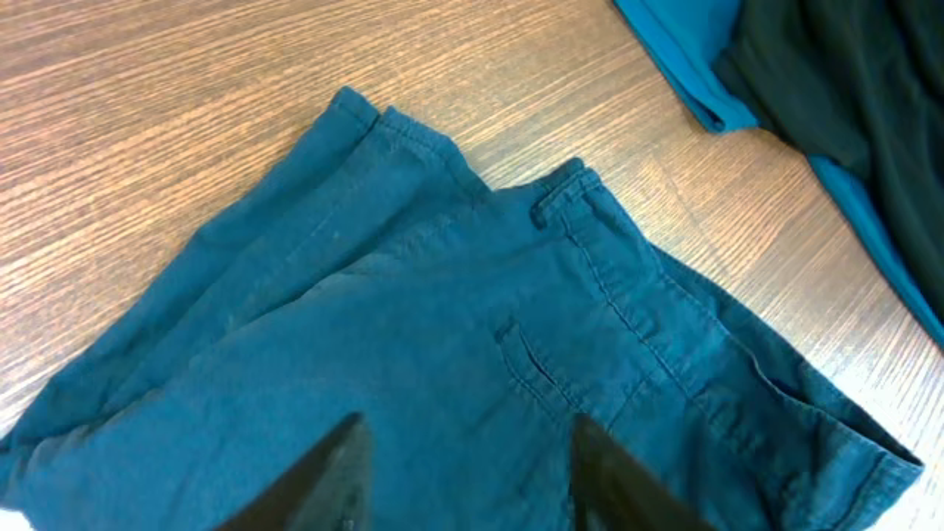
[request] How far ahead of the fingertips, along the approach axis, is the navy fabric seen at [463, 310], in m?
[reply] 0.112 m.
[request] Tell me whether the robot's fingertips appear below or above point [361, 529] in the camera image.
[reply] Above.
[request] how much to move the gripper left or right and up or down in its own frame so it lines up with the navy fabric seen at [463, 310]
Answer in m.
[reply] Left 0.003 m and down 0.039 m.
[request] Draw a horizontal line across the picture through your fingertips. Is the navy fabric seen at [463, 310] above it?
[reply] Yes.
